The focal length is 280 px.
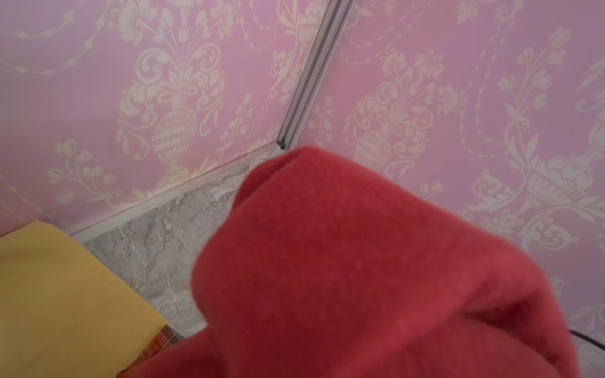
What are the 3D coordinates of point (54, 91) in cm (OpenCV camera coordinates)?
(-25.1, -9.3, 28.4)

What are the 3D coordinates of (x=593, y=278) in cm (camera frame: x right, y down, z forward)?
(50.2, 14.5, 48.7)

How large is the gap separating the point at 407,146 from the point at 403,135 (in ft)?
0.071

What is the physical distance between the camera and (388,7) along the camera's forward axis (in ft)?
1.707

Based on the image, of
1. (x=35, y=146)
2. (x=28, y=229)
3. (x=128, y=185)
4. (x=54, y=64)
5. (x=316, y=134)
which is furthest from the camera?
(x=316, y=134)

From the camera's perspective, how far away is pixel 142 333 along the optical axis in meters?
0.347

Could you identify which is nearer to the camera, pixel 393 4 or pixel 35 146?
pixel 35 146

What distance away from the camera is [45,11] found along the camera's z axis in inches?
9.61

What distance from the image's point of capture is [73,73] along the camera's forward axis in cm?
28.8

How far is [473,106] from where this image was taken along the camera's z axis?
0.499 m

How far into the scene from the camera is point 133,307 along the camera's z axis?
36.2cm

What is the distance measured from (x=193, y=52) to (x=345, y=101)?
0.352m

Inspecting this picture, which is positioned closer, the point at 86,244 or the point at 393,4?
the point at 86,244

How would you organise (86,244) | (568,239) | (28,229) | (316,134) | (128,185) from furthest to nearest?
(316,134)
(568,239)
(128,185)
(86,244)
(28,229)

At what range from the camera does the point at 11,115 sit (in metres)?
0.269

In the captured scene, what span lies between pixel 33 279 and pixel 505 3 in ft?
2.386

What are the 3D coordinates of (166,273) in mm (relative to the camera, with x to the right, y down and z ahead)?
(-203, 118, 412)

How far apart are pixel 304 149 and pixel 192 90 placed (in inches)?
15.29

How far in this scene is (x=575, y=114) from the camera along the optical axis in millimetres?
430

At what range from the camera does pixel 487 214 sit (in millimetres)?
550

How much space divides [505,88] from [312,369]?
0.555 m

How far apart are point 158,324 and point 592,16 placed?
0.690m
